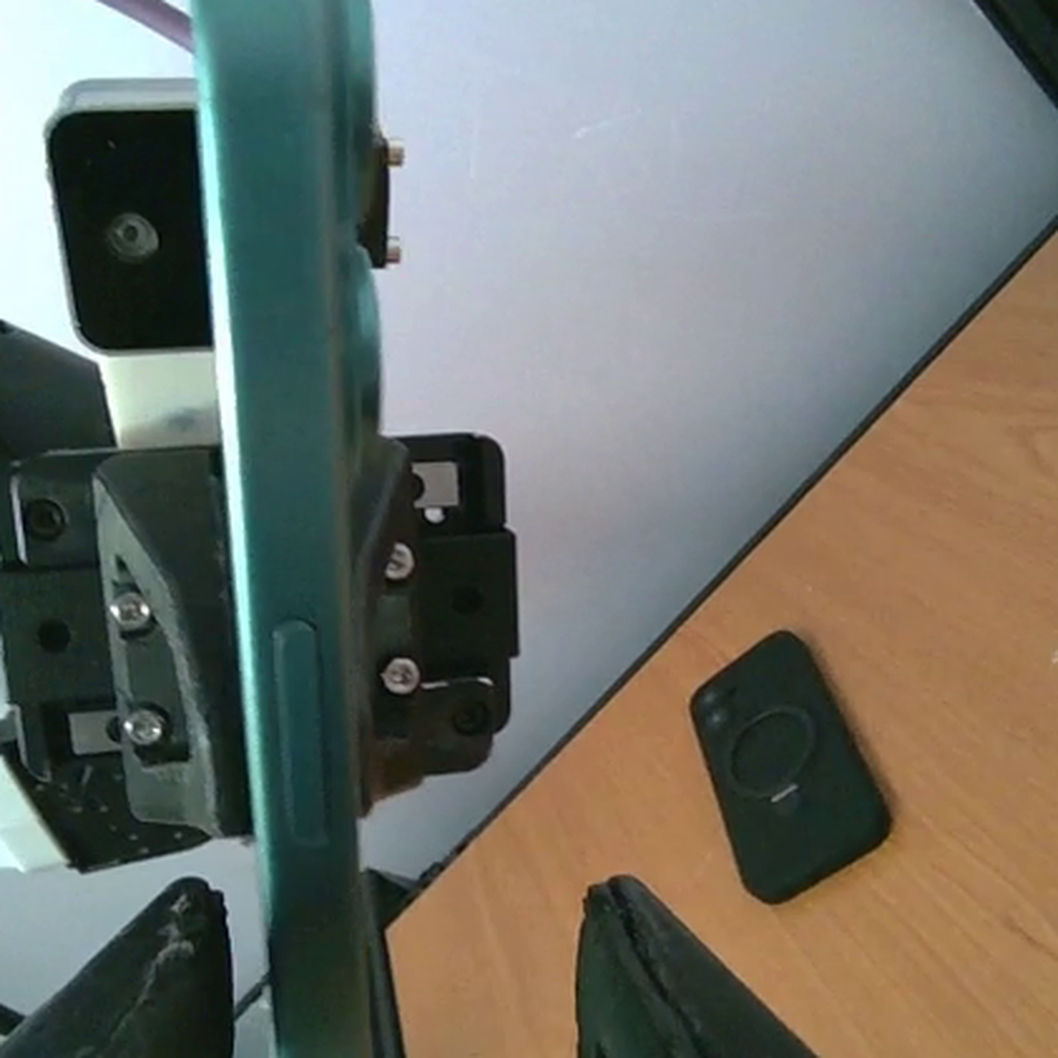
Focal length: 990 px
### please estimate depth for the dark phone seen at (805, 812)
Approximately 46.0 centimeters.

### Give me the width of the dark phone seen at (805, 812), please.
Approximately 7.6 centimeters.

